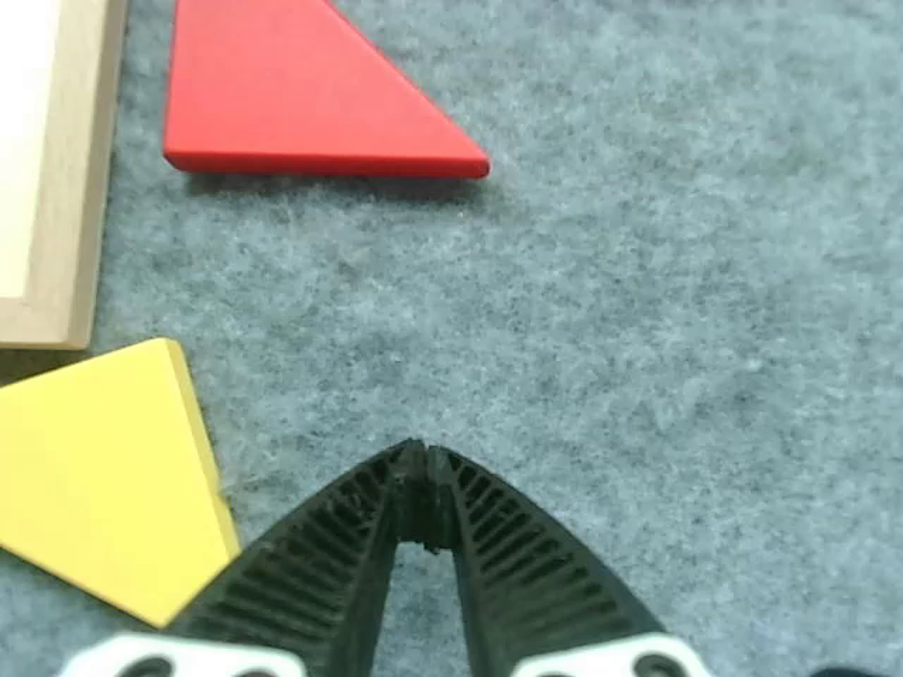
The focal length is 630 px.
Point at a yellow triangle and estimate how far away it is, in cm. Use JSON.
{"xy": [110, 504], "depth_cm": 12.1}
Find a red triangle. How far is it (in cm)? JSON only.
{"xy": [280, 88], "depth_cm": 13.3}
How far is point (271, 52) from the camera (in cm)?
13.4
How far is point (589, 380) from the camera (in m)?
0.136
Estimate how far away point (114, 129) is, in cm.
13.7
